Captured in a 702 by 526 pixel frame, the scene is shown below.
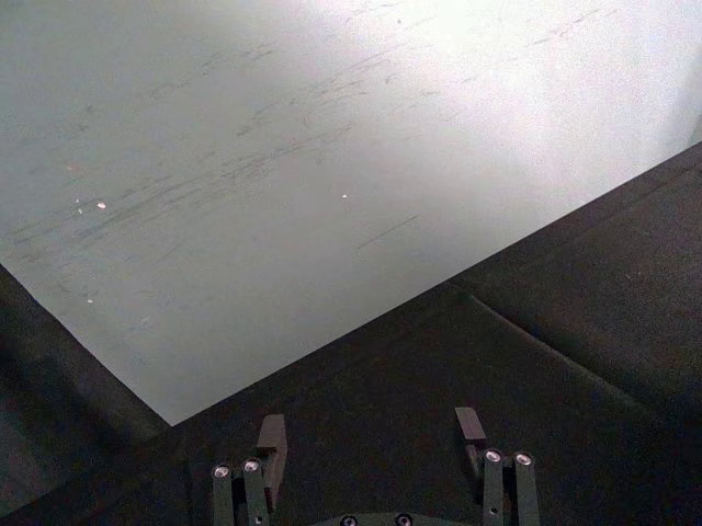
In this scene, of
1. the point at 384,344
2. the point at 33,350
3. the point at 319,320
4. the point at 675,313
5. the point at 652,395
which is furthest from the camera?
the point at 319,320

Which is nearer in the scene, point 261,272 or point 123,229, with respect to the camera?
point 123,229

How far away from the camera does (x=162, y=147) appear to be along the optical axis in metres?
0.583

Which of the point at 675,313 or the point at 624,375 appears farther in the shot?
the point at 675,313

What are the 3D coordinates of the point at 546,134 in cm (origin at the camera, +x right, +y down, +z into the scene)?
(35.1, -22.1, 77.7)

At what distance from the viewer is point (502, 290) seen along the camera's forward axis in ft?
1.291

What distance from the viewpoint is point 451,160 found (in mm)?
730

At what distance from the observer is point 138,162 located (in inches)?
22.82

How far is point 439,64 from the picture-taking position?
0.671 m

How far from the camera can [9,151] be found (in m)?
0.530

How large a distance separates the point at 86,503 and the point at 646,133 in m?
1.055

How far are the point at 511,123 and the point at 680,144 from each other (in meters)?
0.442

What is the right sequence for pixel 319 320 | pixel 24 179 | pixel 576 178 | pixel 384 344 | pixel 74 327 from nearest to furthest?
pixel 384 344
pixel 24 179
pixel 74 327
pixel 319 320
pixel 576 178

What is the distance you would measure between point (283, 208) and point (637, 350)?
49.6 cm

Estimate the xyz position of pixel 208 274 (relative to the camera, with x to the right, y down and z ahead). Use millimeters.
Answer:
(-219, 28, 657)

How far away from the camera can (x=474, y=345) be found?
348mm

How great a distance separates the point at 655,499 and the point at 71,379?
594 mm

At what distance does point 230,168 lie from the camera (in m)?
0.619

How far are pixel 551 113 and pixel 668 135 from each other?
316 mm

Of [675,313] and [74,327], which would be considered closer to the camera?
[675,313]

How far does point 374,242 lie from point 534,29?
440mm

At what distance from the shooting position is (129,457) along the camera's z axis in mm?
381

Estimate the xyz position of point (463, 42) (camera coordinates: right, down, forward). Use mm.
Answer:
(173, -336, 673)
